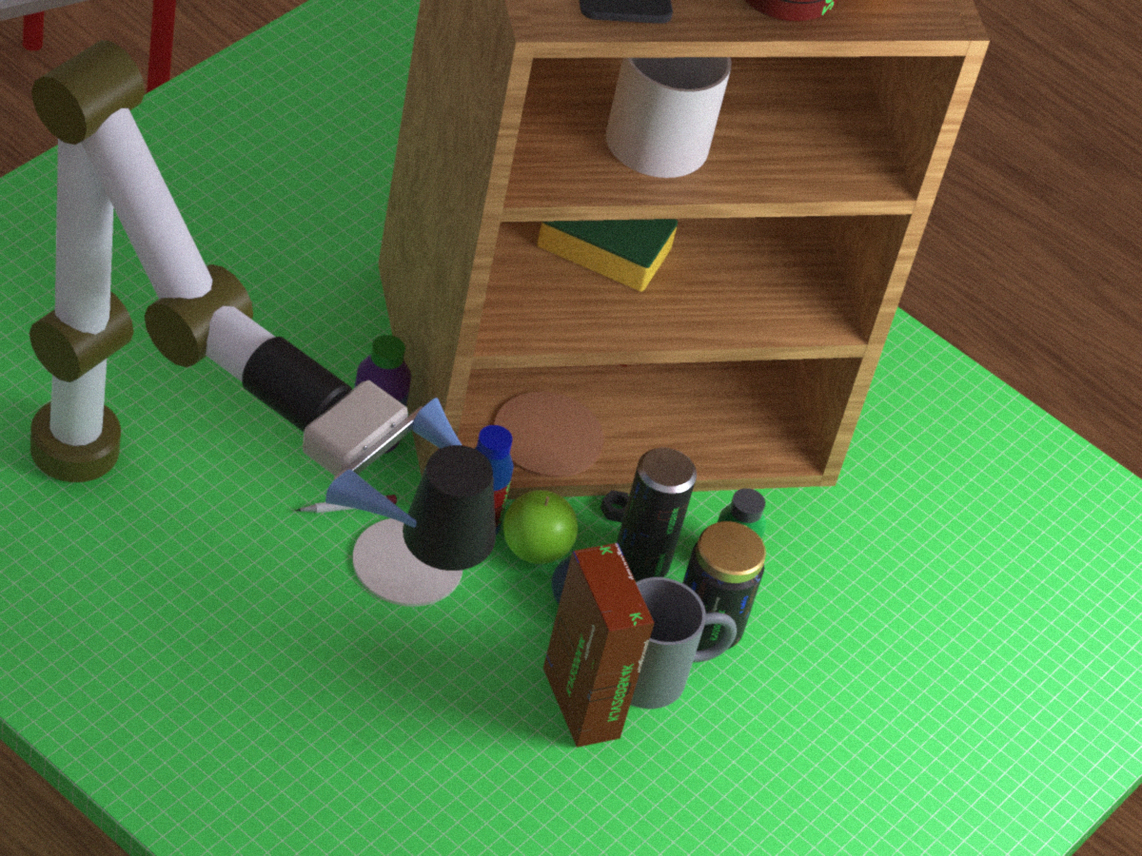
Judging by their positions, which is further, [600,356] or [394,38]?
[394,38]

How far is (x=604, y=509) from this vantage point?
2.744m

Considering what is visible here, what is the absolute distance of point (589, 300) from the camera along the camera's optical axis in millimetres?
2654

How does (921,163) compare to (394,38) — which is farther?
(394,38)

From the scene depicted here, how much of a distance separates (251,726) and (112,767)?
124 millimetres

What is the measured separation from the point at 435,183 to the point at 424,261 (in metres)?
0.088

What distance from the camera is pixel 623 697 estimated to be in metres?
2.531

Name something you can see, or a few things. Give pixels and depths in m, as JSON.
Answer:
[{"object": "box", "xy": [598, 644], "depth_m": 2.475}, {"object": "can", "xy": [656, 512], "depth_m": 2.624}]

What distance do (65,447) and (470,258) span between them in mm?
426

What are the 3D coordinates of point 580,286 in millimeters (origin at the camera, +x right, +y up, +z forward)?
(9, 126, 2663)

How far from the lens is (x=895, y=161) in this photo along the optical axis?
2.570 metres

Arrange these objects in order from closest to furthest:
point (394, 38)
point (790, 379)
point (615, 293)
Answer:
1. point (615, 293)
2. point (790, 379)
3. point (394, 38)

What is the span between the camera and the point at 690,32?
2359mm

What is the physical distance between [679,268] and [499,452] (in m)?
0.243

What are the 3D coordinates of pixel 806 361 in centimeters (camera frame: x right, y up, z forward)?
(22.4, 6.3, 283.8)

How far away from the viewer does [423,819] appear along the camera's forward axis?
2.491 meters

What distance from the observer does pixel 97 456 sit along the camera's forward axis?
2.655m

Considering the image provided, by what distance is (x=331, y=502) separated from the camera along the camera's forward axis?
2357 millimetres
